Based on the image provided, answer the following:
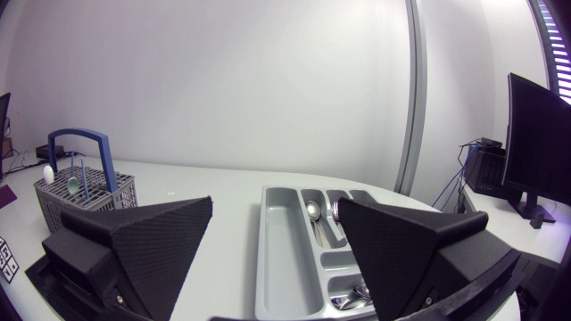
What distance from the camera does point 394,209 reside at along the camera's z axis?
64 millimetres

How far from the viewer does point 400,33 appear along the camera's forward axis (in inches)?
29.05

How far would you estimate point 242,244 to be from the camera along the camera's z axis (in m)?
0.351

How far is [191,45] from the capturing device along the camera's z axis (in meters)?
0.678

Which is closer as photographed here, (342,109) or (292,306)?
(292,306)

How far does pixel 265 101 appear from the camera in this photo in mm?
765

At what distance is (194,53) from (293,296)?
2.698 feet

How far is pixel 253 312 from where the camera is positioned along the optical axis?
0.664ft

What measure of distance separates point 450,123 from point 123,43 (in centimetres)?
174.1

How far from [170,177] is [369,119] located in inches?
32.77

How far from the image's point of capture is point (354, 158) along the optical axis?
0.855 metres

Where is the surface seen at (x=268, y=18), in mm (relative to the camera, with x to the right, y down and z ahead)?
(-37, -526, 685)

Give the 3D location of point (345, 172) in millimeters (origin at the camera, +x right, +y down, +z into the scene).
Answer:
(304, 99, 866)

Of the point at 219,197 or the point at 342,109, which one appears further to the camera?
the point at 342,109

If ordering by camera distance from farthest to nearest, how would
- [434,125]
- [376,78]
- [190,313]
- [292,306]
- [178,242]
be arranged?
[434,125] > [376,78] > [292,306] > [190,313] > [178,242]

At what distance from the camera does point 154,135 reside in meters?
0.745

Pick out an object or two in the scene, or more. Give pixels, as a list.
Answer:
- spoon [312, 211]

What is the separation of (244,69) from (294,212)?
0.553 metres
